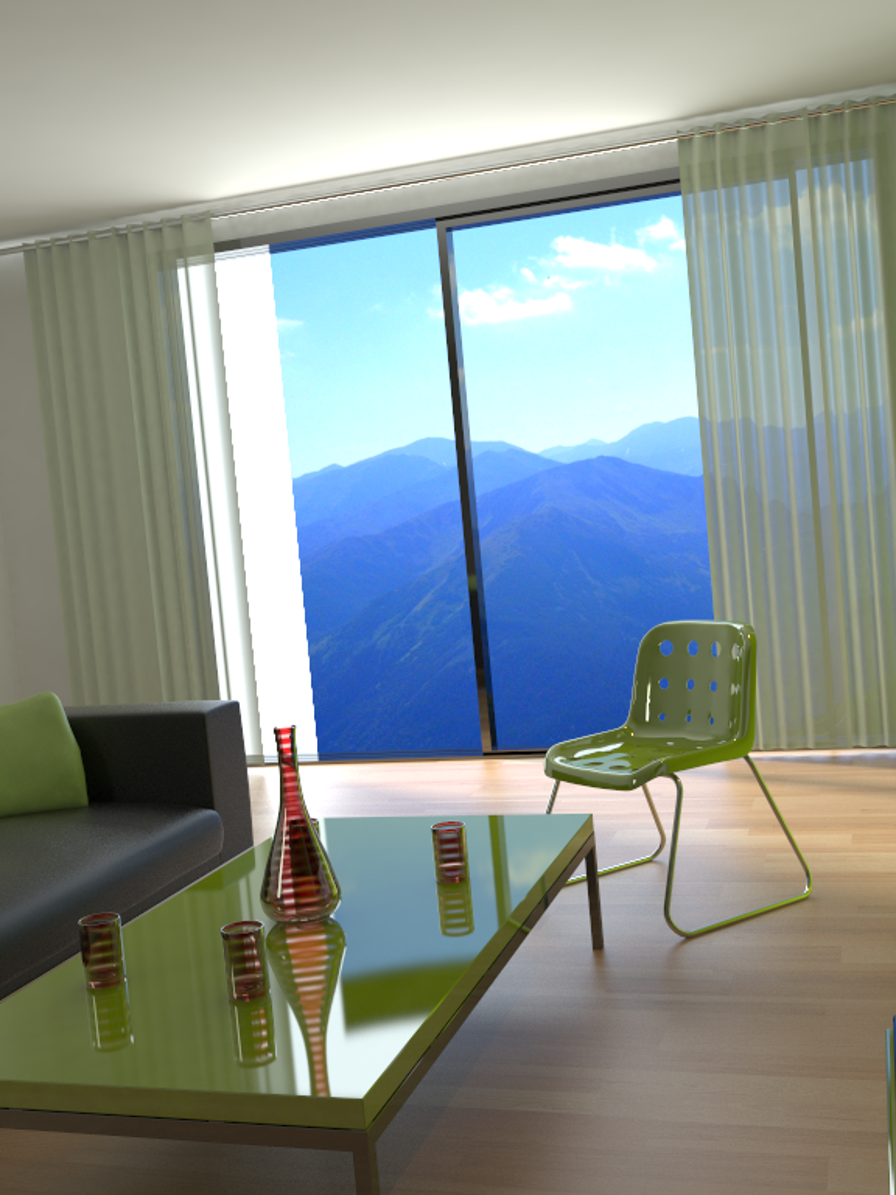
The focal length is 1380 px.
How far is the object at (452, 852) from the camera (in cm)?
301.8
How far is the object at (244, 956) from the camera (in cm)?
239.7
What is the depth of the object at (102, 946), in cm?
253.1
